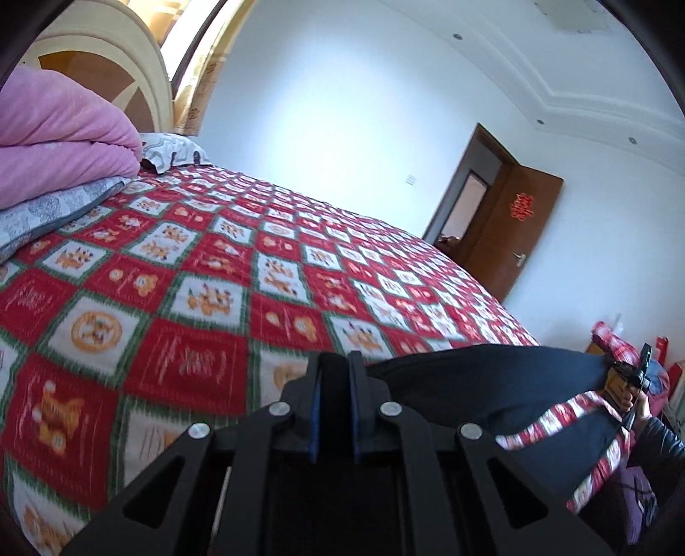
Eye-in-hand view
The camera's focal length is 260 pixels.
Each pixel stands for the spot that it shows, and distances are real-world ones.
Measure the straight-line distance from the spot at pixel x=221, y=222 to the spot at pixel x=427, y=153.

About 2.48 m.

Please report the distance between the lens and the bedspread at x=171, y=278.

About 0.26 m.

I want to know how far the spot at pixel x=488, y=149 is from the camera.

About 2.49 m.

